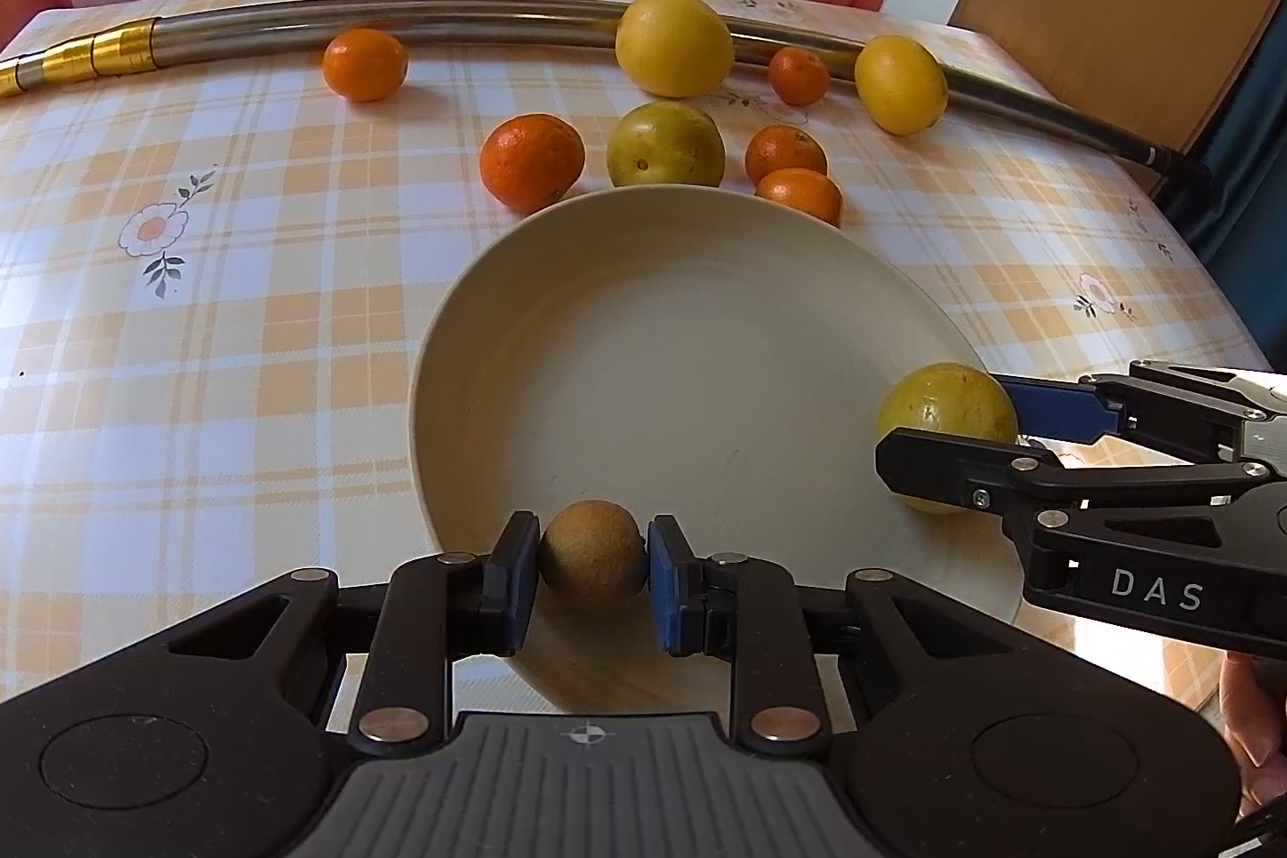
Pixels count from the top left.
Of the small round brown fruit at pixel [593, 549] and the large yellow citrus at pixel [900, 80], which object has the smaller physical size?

the small round brown fruit

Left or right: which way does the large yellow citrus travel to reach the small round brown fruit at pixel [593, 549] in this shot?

left

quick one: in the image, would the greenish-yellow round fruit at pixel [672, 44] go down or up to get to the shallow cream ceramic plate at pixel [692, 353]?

down

